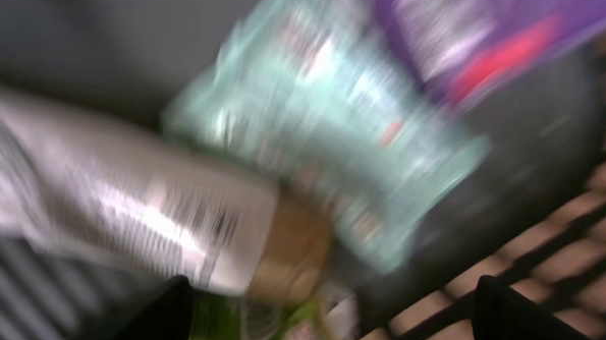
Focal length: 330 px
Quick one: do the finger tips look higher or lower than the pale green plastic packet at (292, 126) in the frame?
lower
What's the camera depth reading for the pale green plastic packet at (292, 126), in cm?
about 15.8 cm
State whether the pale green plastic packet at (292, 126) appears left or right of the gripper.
left
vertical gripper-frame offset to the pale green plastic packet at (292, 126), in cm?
2.4 cm up
